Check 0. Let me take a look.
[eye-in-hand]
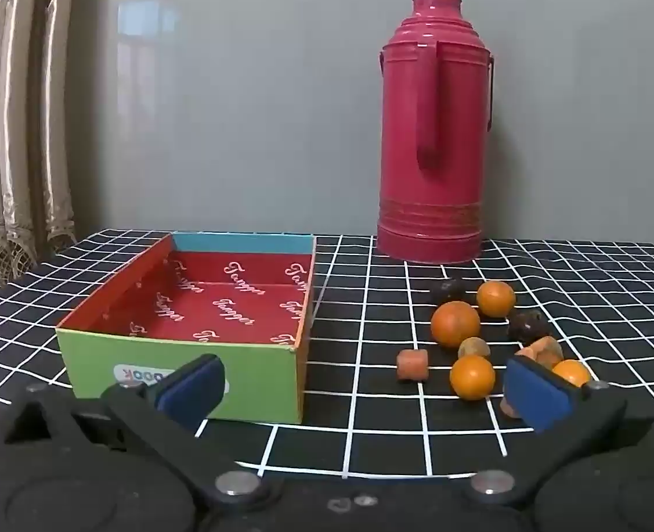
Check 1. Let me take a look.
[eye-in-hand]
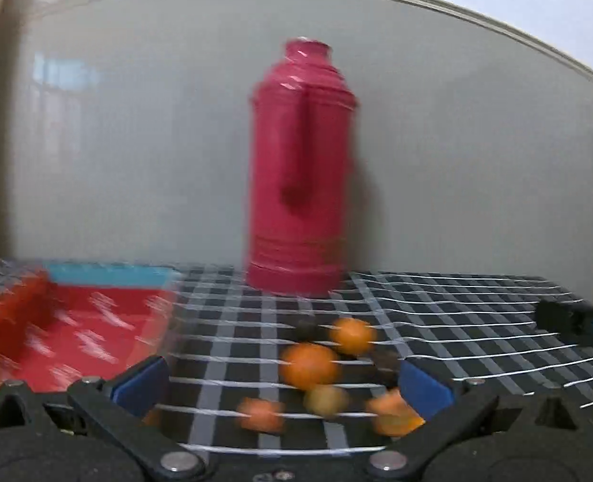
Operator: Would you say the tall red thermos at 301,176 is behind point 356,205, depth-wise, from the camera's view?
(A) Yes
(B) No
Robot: (B) No
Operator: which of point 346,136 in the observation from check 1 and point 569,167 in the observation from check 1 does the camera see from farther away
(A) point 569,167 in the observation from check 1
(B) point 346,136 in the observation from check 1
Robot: (A) point 569,167 in the observation from check 1
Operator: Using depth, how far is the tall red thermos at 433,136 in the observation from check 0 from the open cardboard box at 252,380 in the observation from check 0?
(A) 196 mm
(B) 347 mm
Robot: (B) 347 mm
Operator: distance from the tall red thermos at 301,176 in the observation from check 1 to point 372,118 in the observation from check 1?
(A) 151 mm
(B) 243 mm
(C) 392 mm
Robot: (B) 243 mm
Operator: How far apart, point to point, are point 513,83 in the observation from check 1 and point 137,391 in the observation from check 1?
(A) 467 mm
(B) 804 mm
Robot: (B) 804 mm
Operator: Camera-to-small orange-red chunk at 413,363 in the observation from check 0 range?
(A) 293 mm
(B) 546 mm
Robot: (A) 293 mm
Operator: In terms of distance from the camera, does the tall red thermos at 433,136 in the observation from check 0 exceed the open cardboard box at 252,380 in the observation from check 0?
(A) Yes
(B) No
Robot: (A) Yes
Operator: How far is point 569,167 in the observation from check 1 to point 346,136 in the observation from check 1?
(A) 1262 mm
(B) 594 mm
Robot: (B) 594 mm
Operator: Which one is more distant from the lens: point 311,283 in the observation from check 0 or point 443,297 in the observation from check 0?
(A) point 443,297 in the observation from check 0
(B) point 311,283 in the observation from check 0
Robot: (A) point 443,297 in the observation from check 0
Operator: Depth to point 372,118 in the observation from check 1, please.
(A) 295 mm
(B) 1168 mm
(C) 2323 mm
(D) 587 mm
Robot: (D) 587 mm
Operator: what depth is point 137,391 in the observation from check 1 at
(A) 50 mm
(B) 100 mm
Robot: (B) 100 mm
